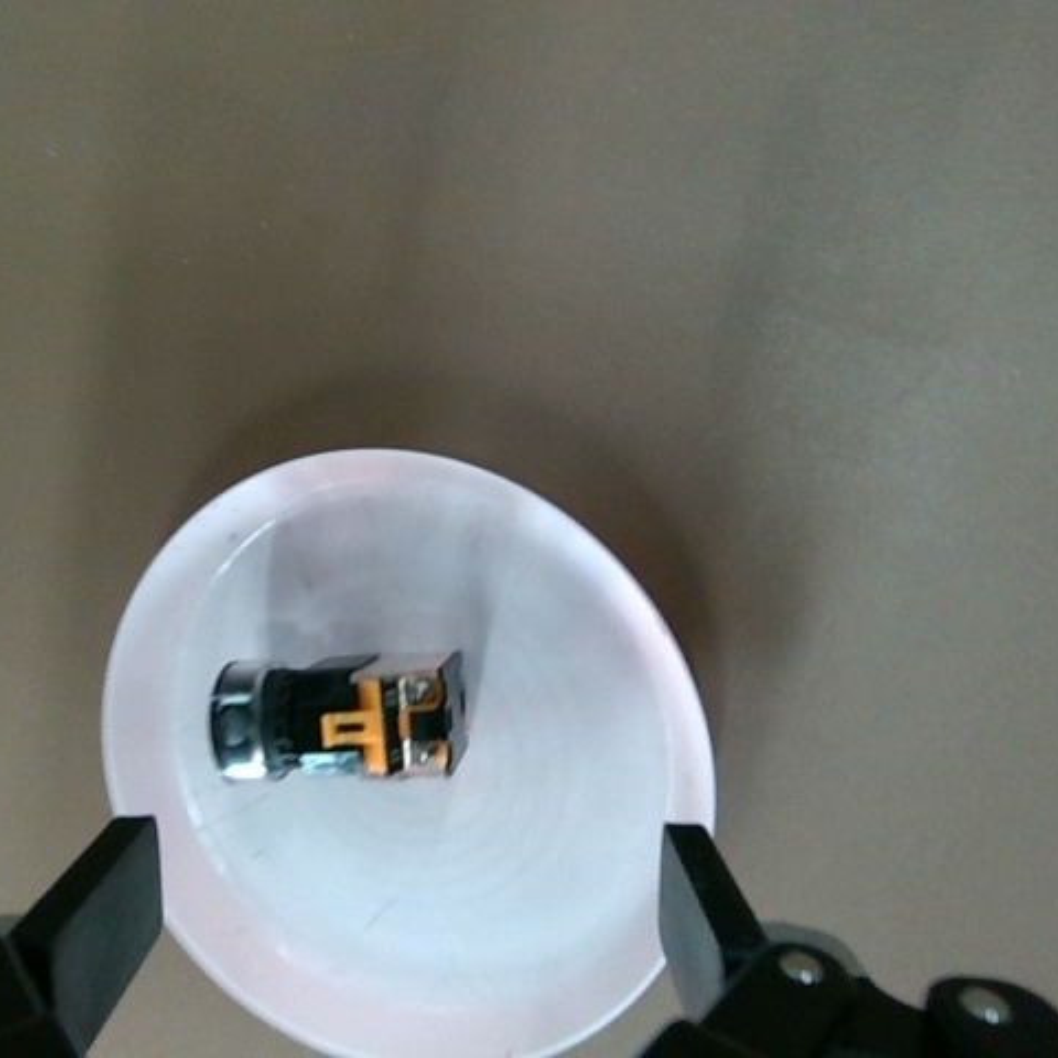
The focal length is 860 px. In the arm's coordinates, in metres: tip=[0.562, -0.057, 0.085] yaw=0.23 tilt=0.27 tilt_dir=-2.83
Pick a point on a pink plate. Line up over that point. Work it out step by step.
Pink plate: at (514, 924)
Spot straight below the gripper: (514, 698)
Gap right in the picture: about 0.000 m
Gap up in the picture: about -0.070 m
Picture right, in the arm's axes = (cos(yaw), sin(yaw)) = (cos(0.23), sin(0.23)) = (0.974, 0.228)
Picture up, in the arm's axes = (-sin(yaw), cos(yaw)) = (-0.228, 0.974)
Move = gap right * picture right + gap up * picture up = 0.000 * (0.974, 0.228) + (-0.070) * (-0.228, 0.974) = (0.016, -0.068) m
Goal = tip + move = (0.562, -0.057) + (0.016, -0.068) = (0.578, -0.125) m
Distance to move = sqrt(0.016^2 + (-0.068)^2) = 0.070 m
Lined up to begin with (within 0.02 m)? 0.070 >= 0.02, so no
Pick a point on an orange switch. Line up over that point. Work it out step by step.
Orange switch: at (342, 717)
Spot straight below the gripper: (514, 698)
Gap right in the picture: about -0.038 m
Gap up in the picture: about 0.004 m
Picture right, in the arm's axes = (cos(yaw), sin(yaw)) = (cos(0.23), sin(0.23)) = (0.974, 0.228)
Picture up, in the arm's axes = (-sin(yaw), cos(yaw)) = (-0.228, 0.974)
Move = gap right * picture right + gap up * picture up = -0.038 * (0.974, 0.228) + 0.004 * (-0.228, 0.974) = (-0.038, -0.005) m
Goal = tip + move = (0.562, -0.057) + (-0.038, -0.005) = (0.524, -0.062) m
Distance to move = sqrt((-0.038)^2 + (-0.005)^2) = 0.038 m
Lined up to begin with (within 0.02 m)? 0.038 >= 0.02, so no
